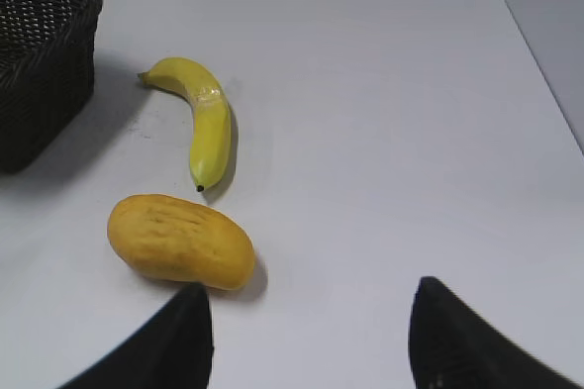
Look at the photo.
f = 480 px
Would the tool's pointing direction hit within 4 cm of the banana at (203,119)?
no
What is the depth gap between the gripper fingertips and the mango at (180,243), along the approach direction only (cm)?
19.8 cm
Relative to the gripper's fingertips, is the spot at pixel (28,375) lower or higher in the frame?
lower
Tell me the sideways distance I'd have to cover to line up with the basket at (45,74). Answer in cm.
20.6 cm left
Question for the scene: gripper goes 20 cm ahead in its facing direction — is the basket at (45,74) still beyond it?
yes
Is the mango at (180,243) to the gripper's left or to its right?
left
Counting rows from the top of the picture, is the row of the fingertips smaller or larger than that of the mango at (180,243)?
larger
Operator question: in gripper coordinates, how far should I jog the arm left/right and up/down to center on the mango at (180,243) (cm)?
8.8 cm left, 7.8 cm down
